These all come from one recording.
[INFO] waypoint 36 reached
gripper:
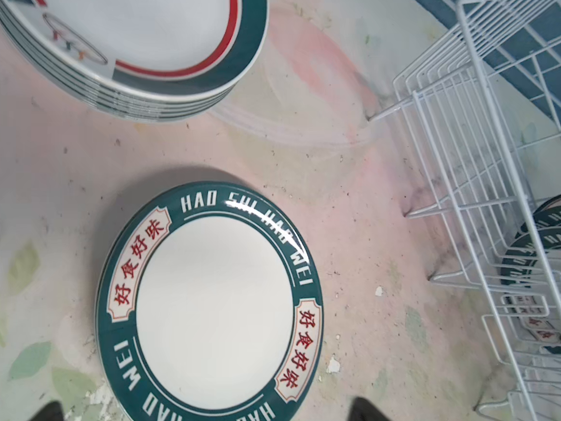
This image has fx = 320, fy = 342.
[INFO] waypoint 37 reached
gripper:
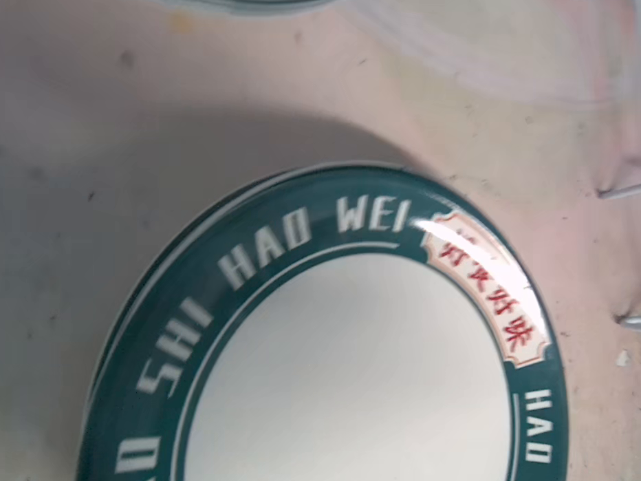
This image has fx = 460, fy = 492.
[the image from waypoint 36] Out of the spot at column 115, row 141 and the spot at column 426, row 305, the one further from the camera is the spot at column 426, row 305.
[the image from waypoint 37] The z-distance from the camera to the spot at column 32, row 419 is 14.3 cm.
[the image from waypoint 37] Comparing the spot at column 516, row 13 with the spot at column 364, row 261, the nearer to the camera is the spot at column 364, row 261.
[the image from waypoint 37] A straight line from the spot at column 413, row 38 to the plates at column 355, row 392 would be 14.8 cm long.
